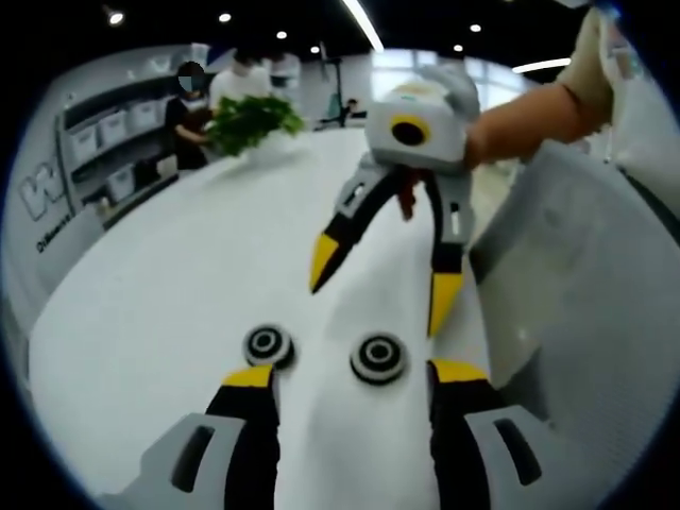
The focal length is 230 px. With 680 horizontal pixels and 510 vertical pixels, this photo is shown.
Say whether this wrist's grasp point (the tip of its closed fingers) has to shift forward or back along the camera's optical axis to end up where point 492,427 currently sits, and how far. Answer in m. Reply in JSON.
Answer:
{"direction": "back", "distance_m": 0.072}

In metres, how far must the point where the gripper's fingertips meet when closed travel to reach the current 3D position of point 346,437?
0.065

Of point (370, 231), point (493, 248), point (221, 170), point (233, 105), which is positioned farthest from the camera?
point (221, 170)

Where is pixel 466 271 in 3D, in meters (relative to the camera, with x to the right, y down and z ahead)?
(0.143, 0.013, 0.247)

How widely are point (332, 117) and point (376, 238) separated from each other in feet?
6.380

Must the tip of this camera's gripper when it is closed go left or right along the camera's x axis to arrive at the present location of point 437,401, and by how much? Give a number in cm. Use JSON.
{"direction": "right", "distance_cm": 3.1}

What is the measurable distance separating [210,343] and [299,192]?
0.372m

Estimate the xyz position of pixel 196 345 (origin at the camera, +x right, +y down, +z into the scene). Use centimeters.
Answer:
(-15.5, 8.7, 18.0)

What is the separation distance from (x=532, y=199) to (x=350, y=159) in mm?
593

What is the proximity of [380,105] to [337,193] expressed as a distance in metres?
0.332

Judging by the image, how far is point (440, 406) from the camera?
0.068 m

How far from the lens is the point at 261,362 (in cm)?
15.3

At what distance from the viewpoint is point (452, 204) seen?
0.157 metres

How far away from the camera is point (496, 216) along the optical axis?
0.244m

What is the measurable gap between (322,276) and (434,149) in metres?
0.130

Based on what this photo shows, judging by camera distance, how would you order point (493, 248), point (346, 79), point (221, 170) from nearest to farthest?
point (493, 248), point (221, 170), point (346, 79)

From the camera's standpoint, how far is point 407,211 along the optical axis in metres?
0.220

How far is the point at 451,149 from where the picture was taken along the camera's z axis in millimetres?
131

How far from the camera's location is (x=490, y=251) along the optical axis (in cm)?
25.3

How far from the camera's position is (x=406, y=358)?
17.1cm

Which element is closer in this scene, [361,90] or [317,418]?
[317,418]

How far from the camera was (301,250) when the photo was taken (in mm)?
299

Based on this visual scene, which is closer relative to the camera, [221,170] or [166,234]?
[166,234]

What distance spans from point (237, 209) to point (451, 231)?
0.427 meters

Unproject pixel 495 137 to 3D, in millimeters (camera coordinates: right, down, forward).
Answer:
(164, -137, 185)

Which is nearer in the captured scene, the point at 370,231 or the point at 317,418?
the point at 317,418

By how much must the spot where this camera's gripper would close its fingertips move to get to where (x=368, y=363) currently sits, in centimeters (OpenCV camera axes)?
(1.0, 1.6, 3.7)
